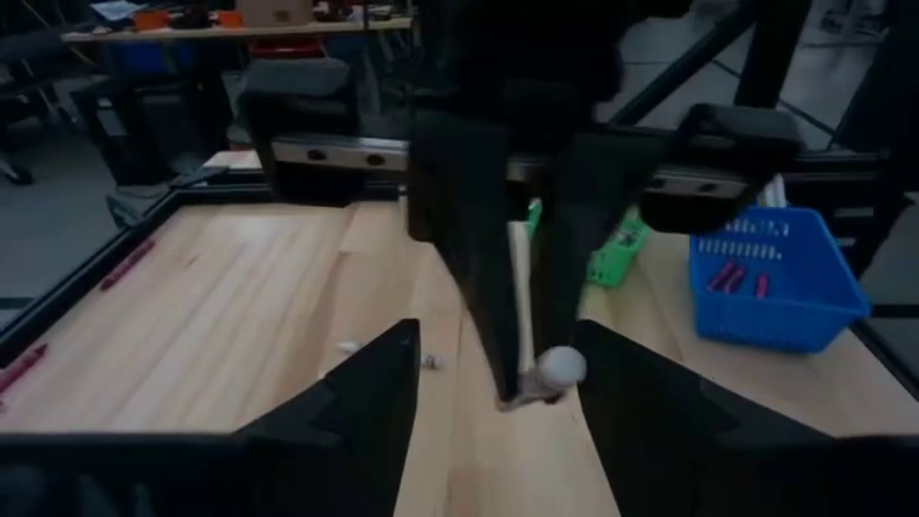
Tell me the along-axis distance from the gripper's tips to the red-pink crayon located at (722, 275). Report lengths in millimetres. 323 millimetres
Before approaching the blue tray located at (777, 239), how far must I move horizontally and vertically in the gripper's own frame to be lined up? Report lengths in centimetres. right 29 centimetres, down 8 centimetres
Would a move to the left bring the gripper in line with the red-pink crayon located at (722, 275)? no
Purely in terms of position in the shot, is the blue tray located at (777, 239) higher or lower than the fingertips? higher
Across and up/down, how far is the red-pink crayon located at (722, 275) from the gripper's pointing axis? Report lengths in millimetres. right 242 millimetres, down 109 millimetres
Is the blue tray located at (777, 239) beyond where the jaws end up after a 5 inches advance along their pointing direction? yes
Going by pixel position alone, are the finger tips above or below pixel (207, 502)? above
